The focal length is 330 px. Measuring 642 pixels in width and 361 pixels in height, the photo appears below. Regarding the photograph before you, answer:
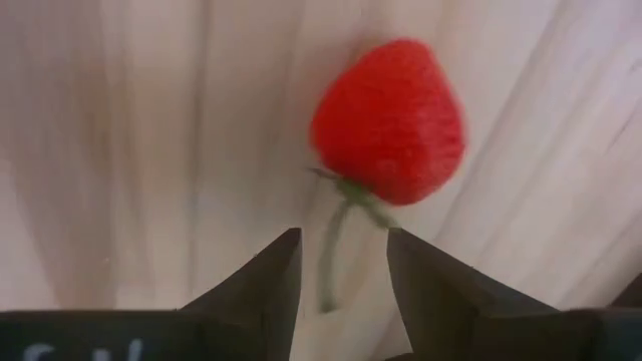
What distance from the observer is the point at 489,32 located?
0.309 feet

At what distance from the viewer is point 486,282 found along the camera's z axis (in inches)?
2.67

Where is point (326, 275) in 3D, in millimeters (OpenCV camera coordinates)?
(4, 39, 139)

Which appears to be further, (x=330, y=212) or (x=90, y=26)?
(x=330, y=212)

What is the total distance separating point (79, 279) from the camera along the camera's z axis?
0.116 m

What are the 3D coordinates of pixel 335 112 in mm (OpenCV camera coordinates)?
(4, -18, 83)

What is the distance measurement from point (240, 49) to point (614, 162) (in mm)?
156

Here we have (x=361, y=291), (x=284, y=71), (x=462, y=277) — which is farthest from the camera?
(x=361, y=291)

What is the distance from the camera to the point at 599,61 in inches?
4.20

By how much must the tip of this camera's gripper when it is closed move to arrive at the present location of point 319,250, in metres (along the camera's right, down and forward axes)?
(-0.010, 0.008, 0.021)

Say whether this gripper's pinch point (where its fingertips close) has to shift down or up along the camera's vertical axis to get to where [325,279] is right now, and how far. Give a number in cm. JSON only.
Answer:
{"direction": "down", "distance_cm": 2.3}

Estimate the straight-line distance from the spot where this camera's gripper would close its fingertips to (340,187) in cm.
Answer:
1.8

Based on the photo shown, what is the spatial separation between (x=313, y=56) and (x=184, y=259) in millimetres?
85

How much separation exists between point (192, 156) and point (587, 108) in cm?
13.9

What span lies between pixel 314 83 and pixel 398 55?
0.025 metres

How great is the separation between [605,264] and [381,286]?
131 mm

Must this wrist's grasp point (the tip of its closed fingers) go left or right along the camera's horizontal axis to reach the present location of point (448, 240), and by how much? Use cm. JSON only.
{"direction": "right", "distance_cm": 4.7}

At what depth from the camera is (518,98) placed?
0.108 meters

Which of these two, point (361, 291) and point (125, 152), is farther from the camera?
point (361, 291)

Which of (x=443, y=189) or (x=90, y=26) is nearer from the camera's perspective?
(x=90, y=26)

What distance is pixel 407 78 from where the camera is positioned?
0.257ft

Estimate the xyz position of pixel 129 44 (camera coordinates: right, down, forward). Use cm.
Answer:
(-4.7, -3.4, 7.9)

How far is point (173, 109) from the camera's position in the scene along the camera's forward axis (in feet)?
0.294

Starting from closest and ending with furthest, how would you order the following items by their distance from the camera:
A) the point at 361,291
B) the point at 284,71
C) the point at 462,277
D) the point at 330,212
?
1. the point at 462,277
2. the point at 284,71
3. the point at 330,212
4. the point at 361,291

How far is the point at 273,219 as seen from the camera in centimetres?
11.7

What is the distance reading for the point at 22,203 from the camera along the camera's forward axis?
9.6cm

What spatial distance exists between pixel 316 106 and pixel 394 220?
0.189 ft
